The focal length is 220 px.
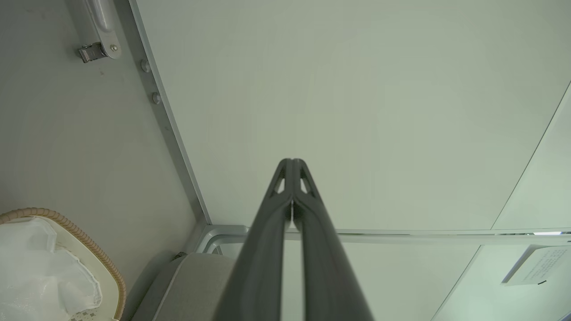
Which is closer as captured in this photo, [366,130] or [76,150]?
[76,150]

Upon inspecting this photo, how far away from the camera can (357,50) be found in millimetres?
526

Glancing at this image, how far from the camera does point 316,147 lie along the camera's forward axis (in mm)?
682

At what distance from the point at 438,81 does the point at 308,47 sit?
1.101ft

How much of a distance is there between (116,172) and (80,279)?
0.266m

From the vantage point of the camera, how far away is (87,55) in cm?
45.8

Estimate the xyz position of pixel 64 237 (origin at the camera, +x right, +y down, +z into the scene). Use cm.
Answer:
(-34.0, 12.9, 31.4)

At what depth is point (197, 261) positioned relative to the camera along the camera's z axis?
0.697m

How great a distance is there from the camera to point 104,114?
523 mm

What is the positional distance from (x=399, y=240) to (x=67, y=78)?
1.099 meters

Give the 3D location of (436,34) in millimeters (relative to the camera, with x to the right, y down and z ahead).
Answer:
(343, -273, 484)

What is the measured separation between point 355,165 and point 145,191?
0.657 m

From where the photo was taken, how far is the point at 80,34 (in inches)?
18.04

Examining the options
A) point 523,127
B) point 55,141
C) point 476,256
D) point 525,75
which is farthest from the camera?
point 476,256

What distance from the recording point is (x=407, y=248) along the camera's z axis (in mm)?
842

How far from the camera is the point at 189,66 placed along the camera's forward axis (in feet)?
1.949

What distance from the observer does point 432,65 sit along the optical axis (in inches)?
20.36

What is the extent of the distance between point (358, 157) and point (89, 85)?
730 mm

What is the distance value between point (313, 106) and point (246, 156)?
27.8cm

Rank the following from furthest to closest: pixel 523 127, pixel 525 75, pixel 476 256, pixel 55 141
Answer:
pixel 476 256 > pixel 523 127 > pixel 525 75 > pixel 55 141

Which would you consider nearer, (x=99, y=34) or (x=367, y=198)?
(x=99, y=34)

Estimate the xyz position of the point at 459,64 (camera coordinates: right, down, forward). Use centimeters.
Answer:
(41.7, -21.4, 50.8)

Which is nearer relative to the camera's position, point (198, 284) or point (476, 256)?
point (198, 284)
